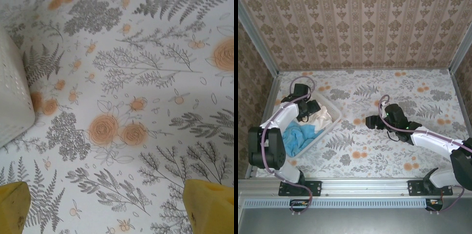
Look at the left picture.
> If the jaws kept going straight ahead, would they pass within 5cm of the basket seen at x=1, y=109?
no
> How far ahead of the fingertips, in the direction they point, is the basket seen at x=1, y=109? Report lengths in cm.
about 13.8cm
